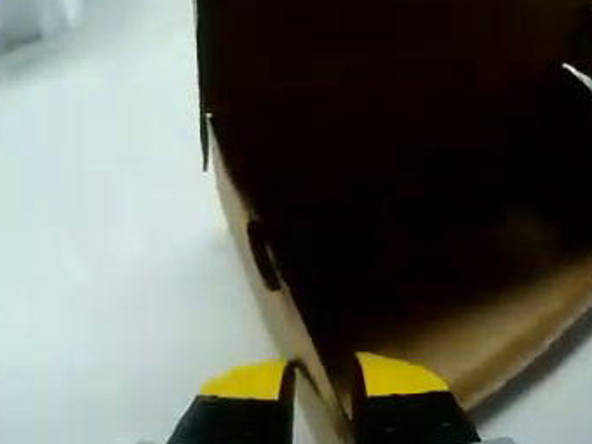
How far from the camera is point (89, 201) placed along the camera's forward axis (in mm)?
240

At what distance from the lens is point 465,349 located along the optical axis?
0.614ft

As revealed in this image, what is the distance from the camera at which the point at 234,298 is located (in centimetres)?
20.9

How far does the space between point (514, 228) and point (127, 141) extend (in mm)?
311

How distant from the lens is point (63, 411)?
0.526 feet

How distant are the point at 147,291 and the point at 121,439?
0.091 meters

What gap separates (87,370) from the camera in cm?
17.6

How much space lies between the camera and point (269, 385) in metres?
0.094

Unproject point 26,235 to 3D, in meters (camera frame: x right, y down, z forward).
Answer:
(-0.200, 0.014, 0.220)

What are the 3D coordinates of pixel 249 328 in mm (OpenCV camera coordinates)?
(-26, 60, 200)

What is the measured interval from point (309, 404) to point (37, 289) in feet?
0.612

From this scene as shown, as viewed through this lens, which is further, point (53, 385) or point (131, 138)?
point (131, 138)

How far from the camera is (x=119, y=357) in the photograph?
0.183 meters

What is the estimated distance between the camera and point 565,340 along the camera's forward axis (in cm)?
19.5

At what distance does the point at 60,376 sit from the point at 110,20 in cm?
44.3

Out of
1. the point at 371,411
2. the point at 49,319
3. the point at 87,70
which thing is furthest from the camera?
the point at 87,70

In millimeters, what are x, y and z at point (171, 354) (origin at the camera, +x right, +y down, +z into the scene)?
(-70, 74, 188)

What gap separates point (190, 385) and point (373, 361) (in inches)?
4.66

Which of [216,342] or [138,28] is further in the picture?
[138,28]

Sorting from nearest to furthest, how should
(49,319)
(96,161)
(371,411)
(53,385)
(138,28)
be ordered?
(371,411), (53,385), (49,319), (96,161), (138,28)

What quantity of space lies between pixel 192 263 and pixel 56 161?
0.162 m

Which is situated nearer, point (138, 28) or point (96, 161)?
point (96, 161)

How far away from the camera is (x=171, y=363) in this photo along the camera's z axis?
0.186 meters
